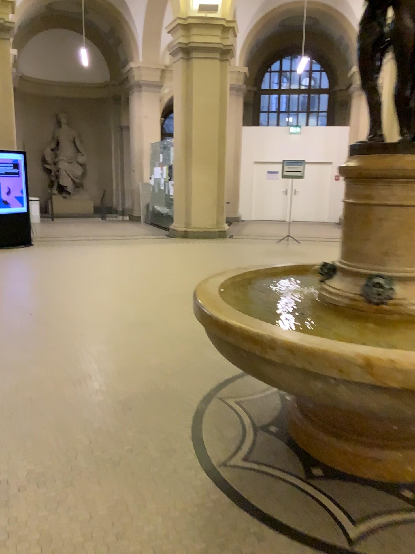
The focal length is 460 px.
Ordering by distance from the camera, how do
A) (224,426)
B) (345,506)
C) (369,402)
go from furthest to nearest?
(224,426)
(345,506)
(369,402)

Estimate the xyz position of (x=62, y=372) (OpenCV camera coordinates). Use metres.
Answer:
(-1.03, 0.72, 3.29)

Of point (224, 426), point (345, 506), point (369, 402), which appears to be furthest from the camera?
point (224, 426)

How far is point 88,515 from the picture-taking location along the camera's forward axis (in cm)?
190

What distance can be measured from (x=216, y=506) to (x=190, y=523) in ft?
0.49

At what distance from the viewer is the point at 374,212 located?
2.18 meters

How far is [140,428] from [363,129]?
1.95 m

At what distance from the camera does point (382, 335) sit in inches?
80.5

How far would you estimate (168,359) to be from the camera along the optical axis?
3555mm

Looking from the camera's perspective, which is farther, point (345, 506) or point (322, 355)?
point (345, 506)

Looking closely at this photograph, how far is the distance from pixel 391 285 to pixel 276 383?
2.44 feet

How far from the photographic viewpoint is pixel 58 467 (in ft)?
7.25

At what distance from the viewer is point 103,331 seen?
412 centimetres

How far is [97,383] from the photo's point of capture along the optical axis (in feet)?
10.2

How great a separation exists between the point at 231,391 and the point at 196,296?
989 millimetres

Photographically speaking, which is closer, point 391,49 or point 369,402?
point 369,402

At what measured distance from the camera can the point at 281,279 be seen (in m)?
3.07

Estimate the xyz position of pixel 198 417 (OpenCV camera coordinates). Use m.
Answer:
(-0.04, 0.76, 2.38)

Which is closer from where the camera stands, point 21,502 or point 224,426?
point 21,502

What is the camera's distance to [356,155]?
2.21 meters

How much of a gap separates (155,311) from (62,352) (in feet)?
4.06

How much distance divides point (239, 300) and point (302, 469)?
0.90 metres

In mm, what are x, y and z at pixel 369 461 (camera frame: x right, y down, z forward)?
(766, 892, 2164)
